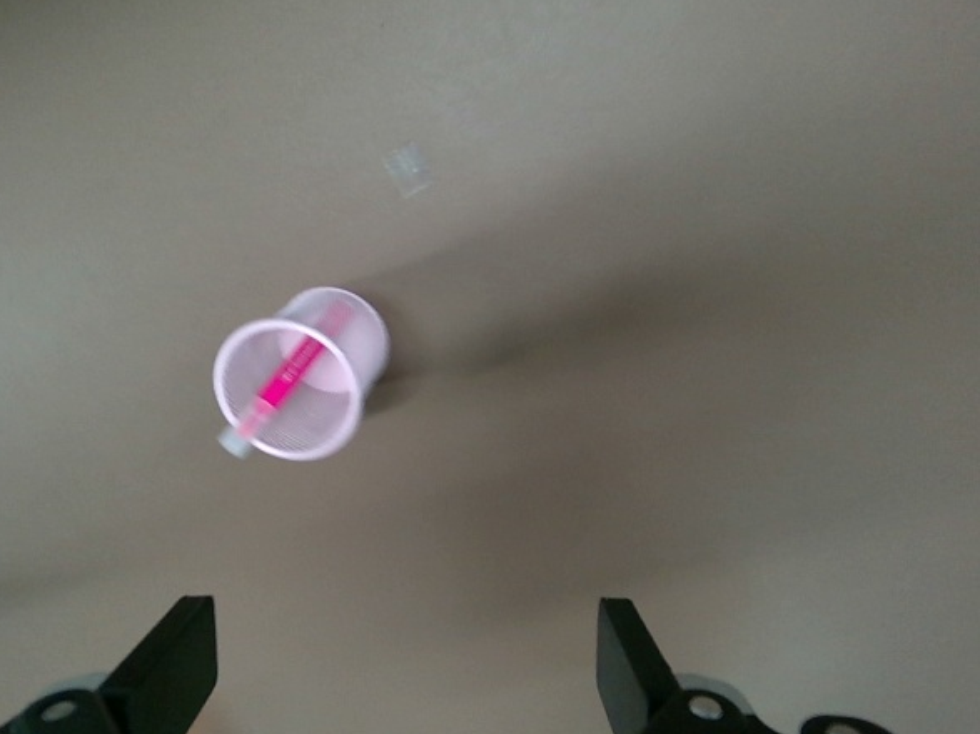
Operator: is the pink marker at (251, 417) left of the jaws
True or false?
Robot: True.
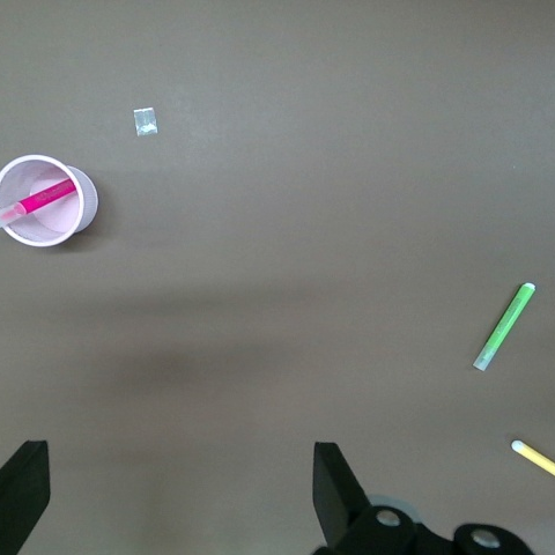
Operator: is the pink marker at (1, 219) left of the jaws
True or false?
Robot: True.
